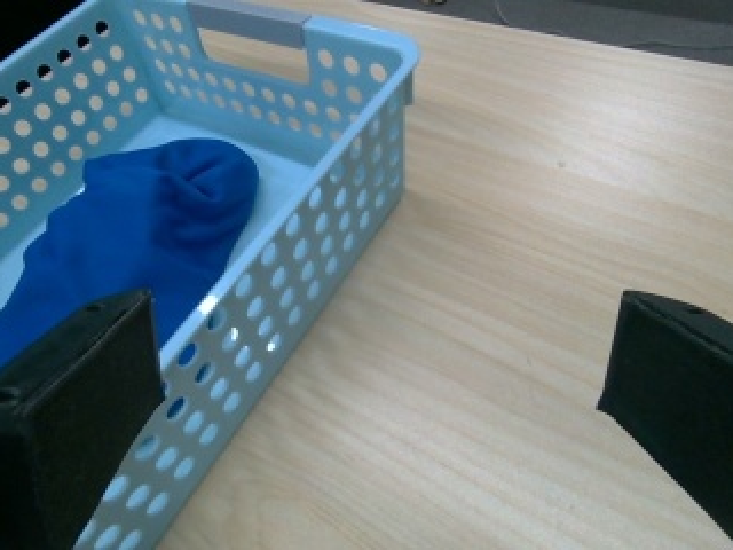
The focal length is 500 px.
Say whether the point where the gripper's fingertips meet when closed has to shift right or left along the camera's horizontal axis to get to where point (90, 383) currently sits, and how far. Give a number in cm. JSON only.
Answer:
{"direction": "left", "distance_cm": 4.0}

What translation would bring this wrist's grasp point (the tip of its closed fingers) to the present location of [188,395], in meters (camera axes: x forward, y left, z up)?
(0.054, 0.062, -0.035)

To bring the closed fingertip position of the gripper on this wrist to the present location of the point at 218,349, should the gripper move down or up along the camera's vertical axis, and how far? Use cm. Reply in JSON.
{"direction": "down", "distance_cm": 2.0}

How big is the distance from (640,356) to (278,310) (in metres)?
0.139

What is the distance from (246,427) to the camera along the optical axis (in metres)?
0.214

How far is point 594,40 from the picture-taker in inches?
56.11

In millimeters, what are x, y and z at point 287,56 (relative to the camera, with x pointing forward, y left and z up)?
(363, 59, 161)

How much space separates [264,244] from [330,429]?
0.092 m

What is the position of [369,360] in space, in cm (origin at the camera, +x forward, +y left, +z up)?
(22.5, -0.1, -3.9)

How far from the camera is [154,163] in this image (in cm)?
25.4

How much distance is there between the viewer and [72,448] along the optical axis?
6.3 cm

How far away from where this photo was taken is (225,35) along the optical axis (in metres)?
0.385

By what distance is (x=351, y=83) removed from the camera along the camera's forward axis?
0.242 meters

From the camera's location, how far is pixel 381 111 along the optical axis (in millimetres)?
208

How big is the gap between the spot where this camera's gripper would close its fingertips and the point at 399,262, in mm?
142

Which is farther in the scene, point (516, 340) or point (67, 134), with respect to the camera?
point (67, 134)

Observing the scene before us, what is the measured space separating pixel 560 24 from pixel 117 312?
169.4 centimetres

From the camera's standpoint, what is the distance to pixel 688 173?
10.41 inches

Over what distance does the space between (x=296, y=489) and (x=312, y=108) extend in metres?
0.190

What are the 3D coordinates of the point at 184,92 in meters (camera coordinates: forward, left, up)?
(0.319, 0.120, 0.120)

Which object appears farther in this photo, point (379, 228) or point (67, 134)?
point (67, 134)

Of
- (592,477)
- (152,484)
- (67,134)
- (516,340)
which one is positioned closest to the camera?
(152,484)

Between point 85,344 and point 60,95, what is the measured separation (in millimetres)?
277

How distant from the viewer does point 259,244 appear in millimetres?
162

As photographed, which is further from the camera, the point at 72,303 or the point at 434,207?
the point at 434,207

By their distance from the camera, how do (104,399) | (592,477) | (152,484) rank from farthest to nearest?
1. (592,477)
2. (152,484)
3. (104,399)

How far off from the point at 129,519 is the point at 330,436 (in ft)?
0.266
